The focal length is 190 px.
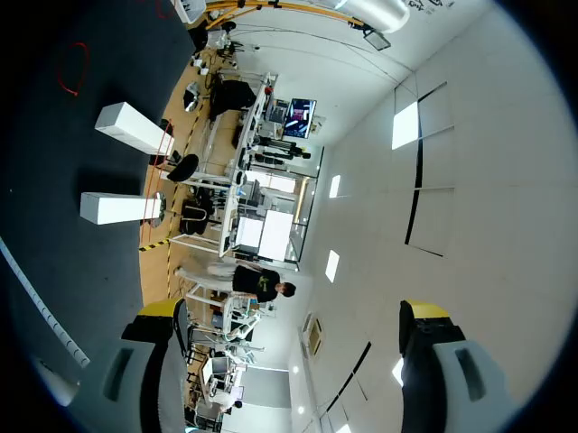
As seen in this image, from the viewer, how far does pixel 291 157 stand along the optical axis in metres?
4.26

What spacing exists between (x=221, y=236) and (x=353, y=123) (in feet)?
12.71

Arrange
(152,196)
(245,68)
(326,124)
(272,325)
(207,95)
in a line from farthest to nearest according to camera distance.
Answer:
(272,325), (326,124), (245,68), (207,95), (152,196)

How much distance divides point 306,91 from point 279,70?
0.76 metres

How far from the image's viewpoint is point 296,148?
4.09 m

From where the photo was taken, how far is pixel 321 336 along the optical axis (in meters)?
3.38

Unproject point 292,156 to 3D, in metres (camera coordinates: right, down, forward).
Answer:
(-0.037, -1.493, 4.255)

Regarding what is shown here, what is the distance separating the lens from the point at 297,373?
393.7 centimetres

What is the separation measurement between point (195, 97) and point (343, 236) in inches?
133.23

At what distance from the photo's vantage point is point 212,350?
1.84 meters

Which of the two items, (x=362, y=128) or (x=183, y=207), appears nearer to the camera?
(x=183, y=207)

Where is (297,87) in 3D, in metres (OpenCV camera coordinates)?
(0.073, -2.528, 2.985)

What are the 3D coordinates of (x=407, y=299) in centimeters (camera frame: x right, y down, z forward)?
(112.0, 77.1, 151.4)

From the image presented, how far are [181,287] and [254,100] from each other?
9.305ft

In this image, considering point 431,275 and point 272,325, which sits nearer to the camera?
point 431,275

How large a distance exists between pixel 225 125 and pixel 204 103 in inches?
44.37

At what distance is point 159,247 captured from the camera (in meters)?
1.78

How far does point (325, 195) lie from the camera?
5.85 meters

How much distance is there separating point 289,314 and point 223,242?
12.630 feet

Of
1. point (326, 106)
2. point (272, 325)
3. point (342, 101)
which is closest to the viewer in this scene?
point (342, 101)

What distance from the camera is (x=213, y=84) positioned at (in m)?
1.94

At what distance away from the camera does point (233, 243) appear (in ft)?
7.75

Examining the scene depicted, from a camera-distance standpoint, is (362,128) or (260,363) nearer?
(362,128)
